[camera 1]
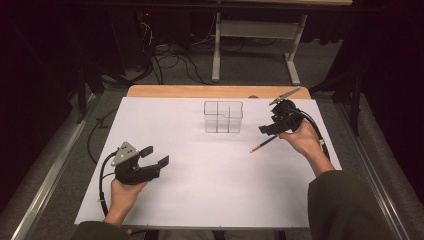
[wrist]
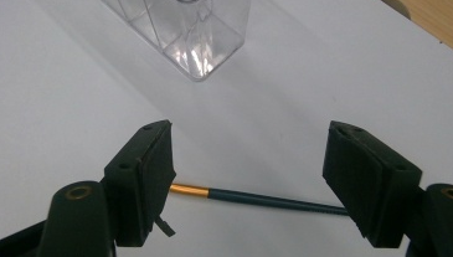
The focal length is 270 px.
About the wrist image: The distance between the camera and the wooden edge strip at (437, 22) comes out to 27.3 centimeters.
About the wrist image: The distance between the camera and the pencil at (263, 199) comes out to 18.7 centimeters.
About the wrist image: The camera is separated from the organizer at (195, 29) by 15.6 centimeters.
